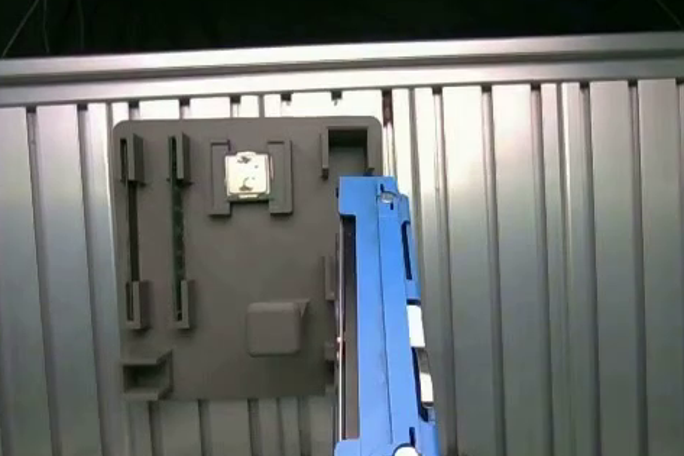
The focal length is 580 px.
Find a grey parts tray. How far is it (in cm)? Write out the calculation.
Pixel: (227, 203)
Endpoints: (246, 119), (250, 397)
Apparent span = √((250 − 246)² + (397 − 119)²) = 278 px
Physical span ≈ 21.6 cm
Distance from the camera = focal length × physical span ÷ apparent span = 580 × 21.6 ÷ 278 = 45.1 cm
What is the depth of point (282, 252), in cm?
44.5
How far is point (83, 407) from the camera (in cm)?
45.1
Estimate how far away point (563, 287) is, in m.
0.46
